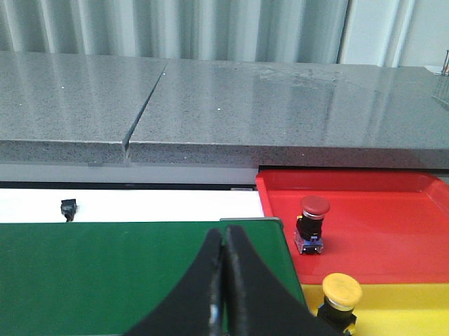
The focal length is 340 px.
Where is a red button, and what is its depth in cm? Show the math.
Pixel: (317, 206)
Edges: (300, 202), (329, 207)
Apparent span = √((329 - 300)² + (207 - 202)²) = 29 px
Real span ≈ 3.7 cm
Distance = focal length × real span / apparent span = 340 × 3.7 / 29 = 43.4 cm
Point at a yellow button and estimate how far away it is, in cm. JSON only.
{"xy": [342, 288], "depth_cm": 33.5}
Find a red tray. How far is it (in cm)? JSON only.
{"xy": [386, 224], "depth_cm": 54.5}
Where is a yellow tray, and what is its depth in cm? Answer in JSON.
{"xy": [414, 308], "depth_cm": 40.5}
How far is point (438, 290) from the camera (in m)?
0.402
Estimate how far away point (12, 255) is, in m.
0.366
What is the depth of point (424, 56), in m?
1.119
